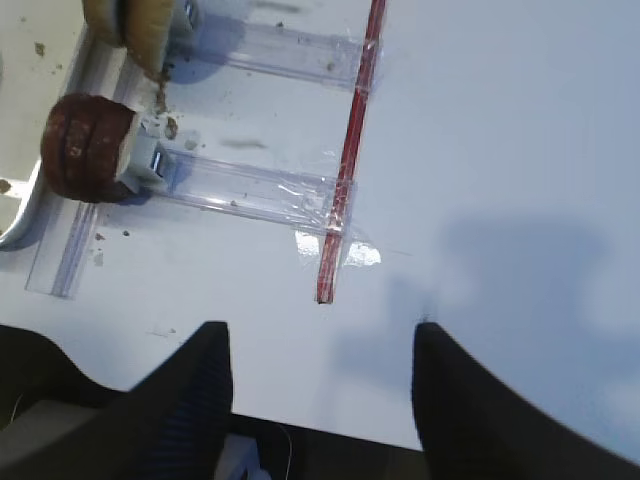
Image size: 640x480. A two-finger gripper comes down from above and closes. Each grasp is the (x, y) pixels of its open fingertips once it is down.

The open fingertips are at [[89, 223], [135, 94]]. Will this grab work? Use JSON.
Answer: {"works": true}

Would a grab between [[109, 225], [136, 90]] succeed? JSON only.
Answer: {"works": true}

